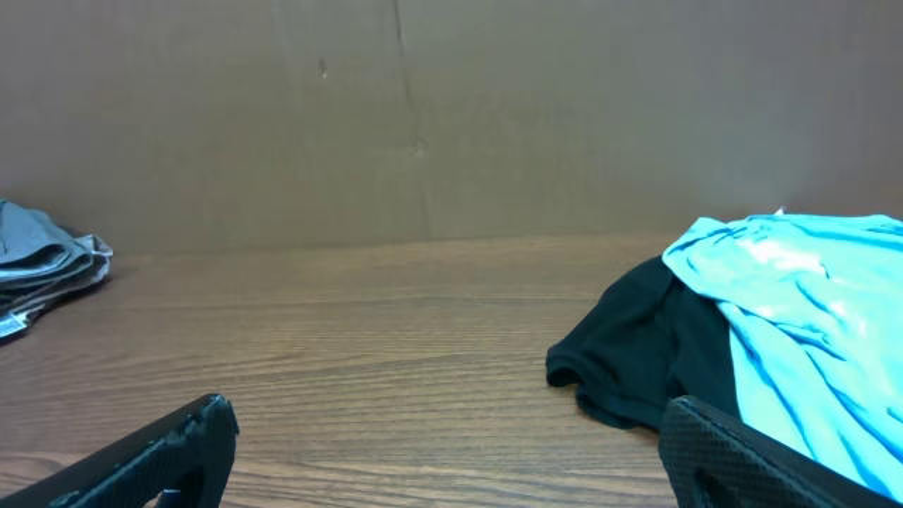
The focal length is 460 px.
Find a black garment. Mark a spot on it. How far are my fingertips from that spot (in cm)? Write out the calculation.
Where the fingertips would meet: pixel (446, 420), depth ≈ 9.5 cm
Black garment: pixel (644, 353), depth ≈ 35.7 cm
Ahead = object depth - fingertip depth = 35.7 - 9.5 = 26.2 cm
Right of the fingertips ≈ 15.4 cm
Down from the fingertips ≈ 4.5 cm
Straight-line distance = sqrt(ahead^2 + right^2 + down^2) = sqrt(26.2^2 + 15.4^2 + 4.5^2) = 30.7 cm
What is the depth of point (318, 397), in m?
0.38
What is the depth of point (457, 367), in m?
0.40
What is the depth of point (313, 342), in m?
0.45
